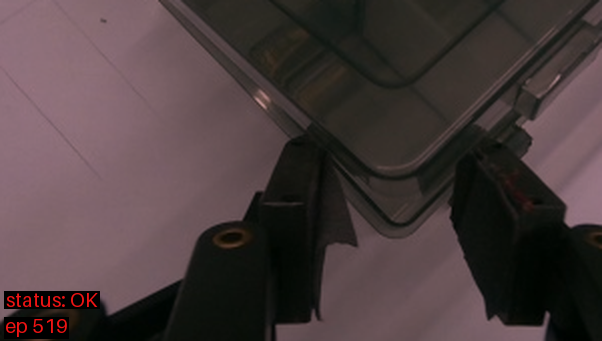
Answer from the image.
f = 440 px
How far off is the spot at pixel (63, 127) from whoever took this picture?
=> I'd say 16.7 centimeters.
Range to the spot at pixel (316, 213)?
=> 8.3 centimeters from the camera.
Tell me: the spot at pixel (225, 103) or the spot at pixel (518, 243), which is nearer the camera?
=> The spot at pixel (518, 243) is closer.
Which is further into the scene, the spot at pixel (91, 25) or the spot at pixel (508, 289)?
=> The spot at pixel (91, 25) sits farther back.
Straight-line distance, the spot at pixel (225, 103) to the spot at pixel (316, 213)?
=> 9.2 centimeters or so.
